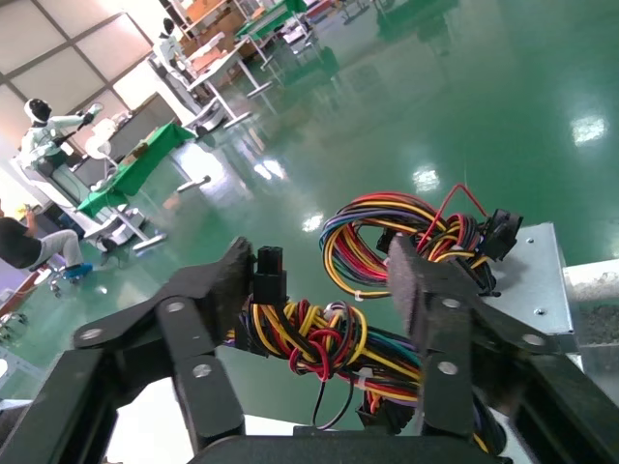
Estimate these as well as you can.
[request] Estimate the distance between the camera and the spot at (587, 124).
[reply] 1.79 m
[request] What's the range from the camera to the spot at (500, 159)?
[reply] 1.92 m
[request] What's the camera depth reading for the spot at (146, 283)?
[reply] 3.18 m
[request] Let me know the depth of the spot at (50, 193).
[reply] 3.86 m
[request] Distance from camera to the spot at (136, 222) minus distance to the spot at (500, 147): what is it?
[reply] 1.90 m
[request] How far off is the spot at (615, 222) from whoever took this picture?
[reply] 1.40 m
